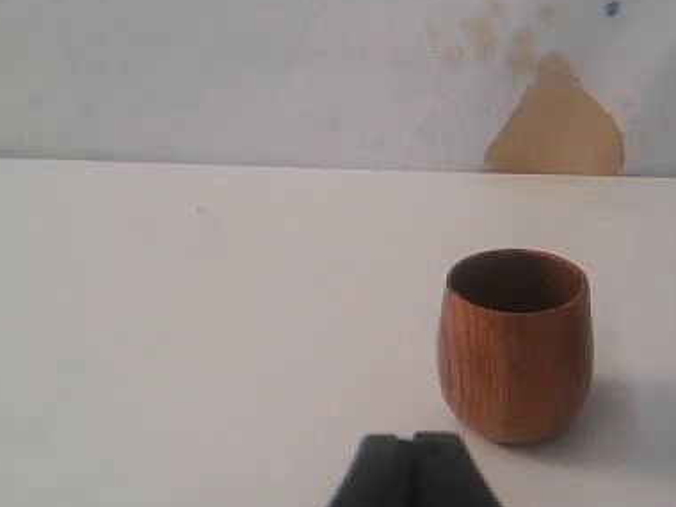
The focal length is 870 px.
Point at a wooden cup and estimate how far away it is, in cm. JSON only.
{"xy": [515, 333], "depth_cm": 39.3}
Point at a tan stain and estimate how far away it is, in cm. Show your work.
Location: (559, 128)
Opposite edges: (555, 54), (555, 173)
Apparent size = 173 - 54 = 119 px
Real size ≈ 9.6 cm
Distance = focal length · real size / apparent size = 870 · 9.6 / 119 = 70.2 cm
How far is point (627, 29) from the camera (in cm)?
63.9
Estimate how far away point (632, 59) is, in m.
0.65
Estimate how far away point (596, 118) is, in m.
0.68
